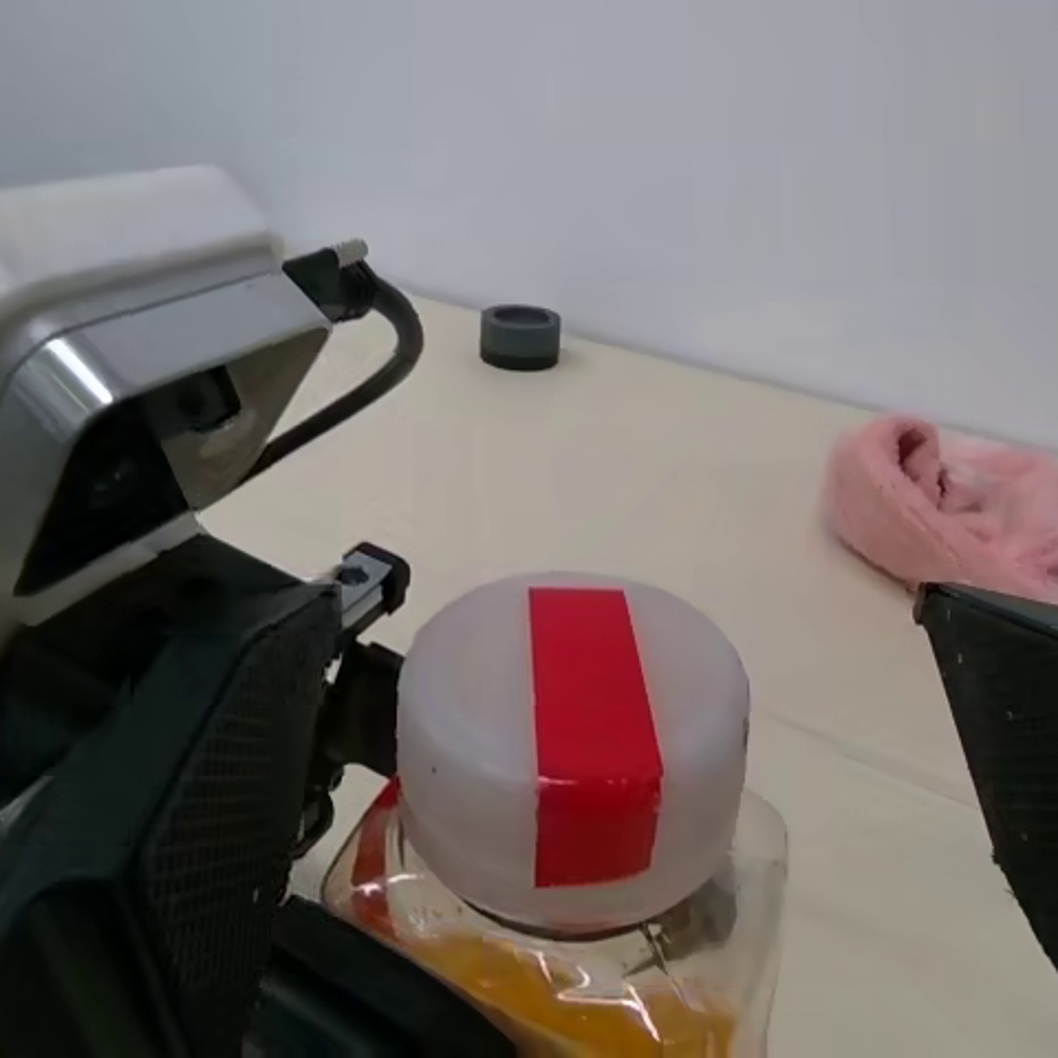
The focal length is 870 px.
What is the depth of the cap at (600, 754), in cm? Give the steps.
Physical size ≈ 3.7 cm
Edges: (400, 741), (743, 764)
Size in the image = √((743 - 400)² + (764 - 741)²) = 344 px
Distance from the camera = focal length × physical size / size in the image = 870 × 3.7 / 344 = 9.4 cm
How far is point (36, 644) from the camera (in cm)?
12.9
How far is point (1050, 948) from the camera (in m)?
0.078
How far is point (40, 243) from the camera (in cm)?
9.7
